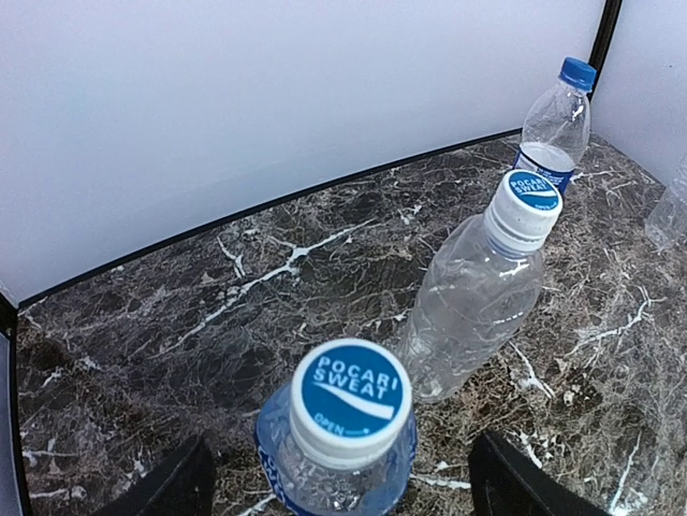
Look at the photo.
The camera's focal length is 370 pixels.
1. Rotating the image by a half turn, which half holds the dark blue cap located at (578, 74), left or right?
left
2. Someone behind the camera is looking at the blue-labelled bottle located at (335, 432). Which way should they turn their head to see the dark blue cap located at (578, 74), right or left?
right
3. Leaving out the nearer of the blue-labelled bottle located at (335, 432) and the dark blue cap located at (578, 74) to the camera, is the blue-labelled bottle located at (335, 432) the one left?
no
